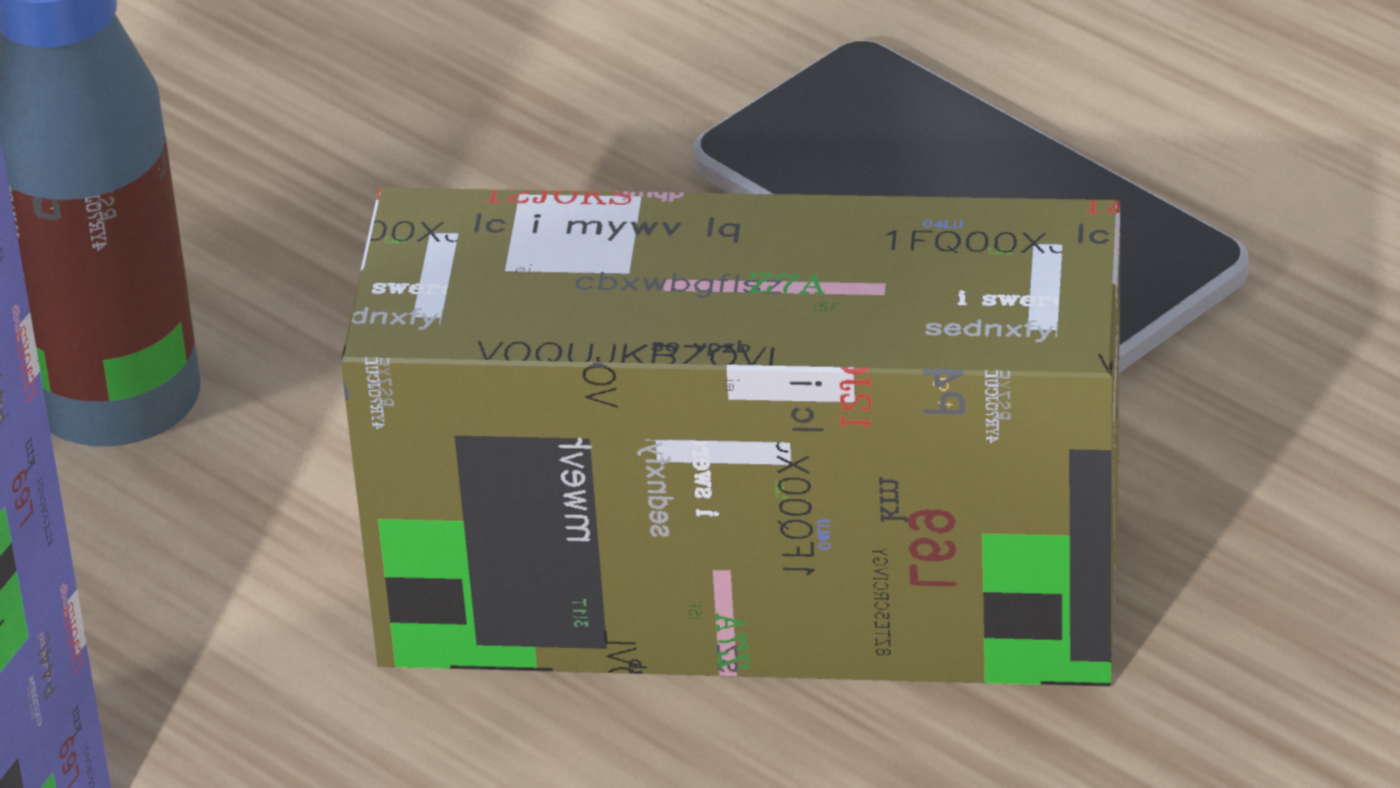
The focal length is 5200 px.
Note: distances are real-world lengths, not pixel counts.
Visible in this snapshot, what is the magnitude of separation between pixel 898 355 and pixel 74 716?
204 mm

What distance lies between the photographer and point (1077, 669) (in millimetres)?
1226

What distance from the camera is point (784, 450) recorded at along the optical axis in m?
1.190

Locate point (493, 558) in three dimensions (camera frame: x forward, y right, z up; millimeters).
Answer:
(1220, -48, -39)

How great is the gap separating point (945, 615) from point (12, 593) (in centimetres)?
22.3

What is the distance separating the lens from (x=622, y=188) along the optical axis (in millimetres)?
1385

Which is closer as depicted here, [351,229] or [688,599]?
[688,599]

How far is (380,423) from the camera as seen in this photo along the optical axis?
1.196 metres

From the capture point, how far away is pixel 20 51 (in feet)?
4.092

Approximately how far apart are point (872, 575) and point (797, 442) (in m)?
0.044

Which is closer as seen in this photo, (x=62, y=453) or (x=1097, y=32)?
(x=62, y=453)

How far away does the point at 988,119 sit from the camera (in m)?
1.387

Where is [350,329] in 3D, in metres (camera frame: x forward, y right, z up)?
(1.192, -0.080, 0.015)

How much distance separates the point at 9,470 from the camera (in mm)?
1124

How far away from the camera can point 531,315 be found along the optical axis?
1.193 m

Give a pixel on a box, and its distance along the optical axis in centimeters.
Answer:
[739,434], 118.8 centimeters

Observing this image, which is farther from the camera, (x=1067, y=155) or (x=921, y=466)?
(x=1067, y=155)

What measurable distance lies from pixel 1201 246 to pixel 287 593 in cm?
25.6
